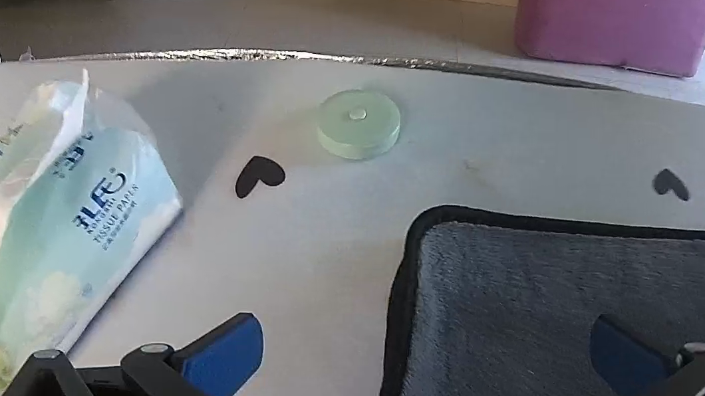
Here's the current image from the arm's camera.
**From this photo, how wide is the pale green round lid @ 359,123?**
about 48 mm

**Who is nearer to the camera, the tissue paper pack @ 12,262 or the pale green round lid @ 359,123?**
the tissue paper pack

